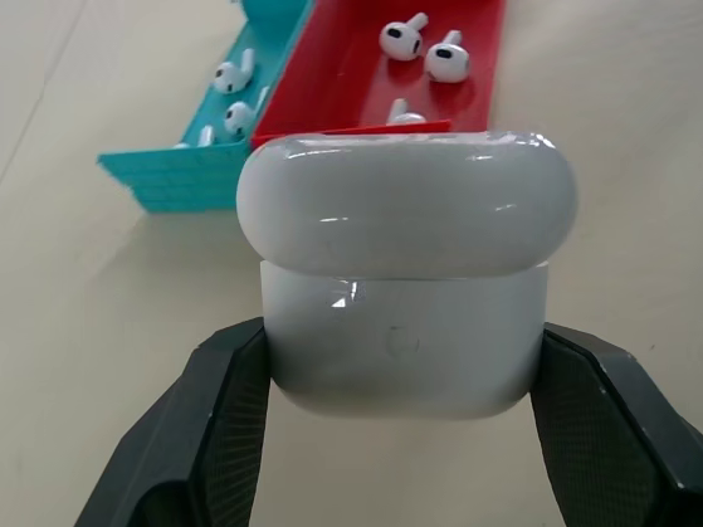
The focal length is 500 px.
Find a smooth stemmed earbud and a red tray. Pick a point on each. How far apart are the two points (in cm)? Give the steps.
Smooth stemmed earbud: at (400, 40), depth ≈ 25.3 cm
Red tray: at (338, 87), depth ≈ 26.7 cm
Difference across the image ≈ 3.7 cm
Depth difference = 26.7 - 25.3 = 1.4 cm
Distance = √(difference across the image² + depth difference²) = √(3.7² + 1.4²) = 4.0 cm
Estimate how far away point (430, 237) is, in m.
0.077
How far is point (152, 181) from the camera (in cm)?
23.9
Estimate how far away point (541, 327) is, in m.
0.087
